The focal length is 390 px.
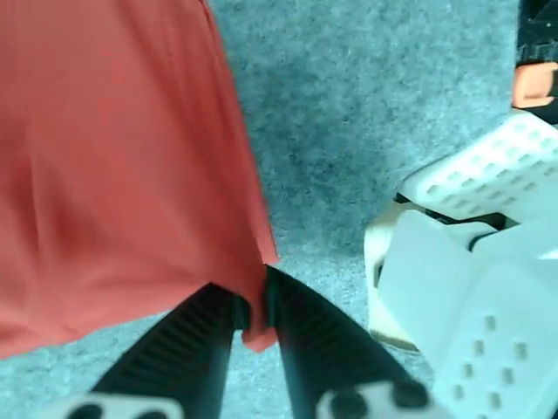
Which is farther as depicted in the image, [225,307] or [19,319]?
[19,319]

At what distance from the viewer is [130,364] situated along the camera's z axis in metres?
0.09

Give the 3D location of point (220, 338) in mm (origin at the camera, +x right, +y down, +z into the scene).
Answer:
(-15, 32, 99)

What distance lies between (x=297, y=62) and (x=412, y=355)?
7.11 inches

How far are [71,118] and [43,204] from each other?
0.03 meters

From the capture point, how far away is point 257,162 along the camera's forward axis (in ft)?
0.53

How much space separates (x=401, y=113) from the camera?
0.535 ft

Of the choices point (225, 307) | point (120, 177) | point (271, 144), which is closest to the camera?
point (225, 307)

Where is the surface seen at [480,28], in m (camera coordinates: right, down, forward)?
(0.079, -0.071, 0.154)

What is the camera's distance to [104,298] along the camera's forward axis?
14.7cm

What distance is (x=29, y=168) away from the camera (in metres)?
0.13

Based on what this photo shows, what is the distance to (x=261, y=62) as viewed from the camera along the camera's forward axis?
14.5 centimetres

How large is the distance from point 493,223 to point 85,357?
20.1 centimetres

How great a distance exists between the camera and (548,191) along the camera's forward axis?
0.586ft

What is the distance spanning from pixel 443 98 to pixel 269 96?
2.86 inches

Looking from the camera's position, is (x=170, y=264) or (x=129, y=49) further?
(x=170, y=264)

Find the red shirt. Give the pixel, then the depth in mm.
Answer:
(114, 175), 136 mm

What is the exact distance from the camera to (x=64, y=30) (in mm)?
119
